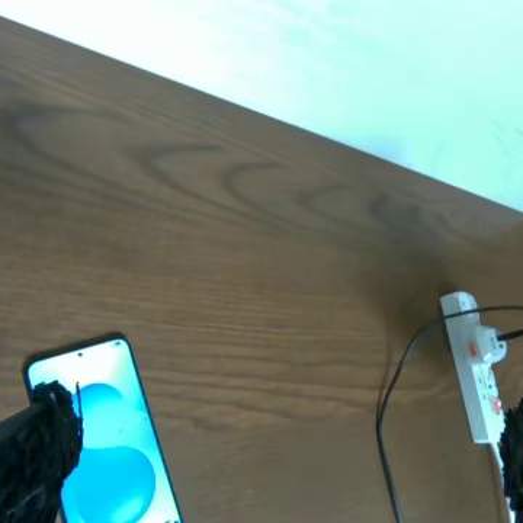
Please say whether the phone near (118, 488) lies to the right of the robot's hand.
No.

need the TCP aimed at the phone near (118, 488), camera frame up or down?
I'd say down.

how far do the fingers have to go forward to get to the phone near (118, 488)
15.4cm forward.

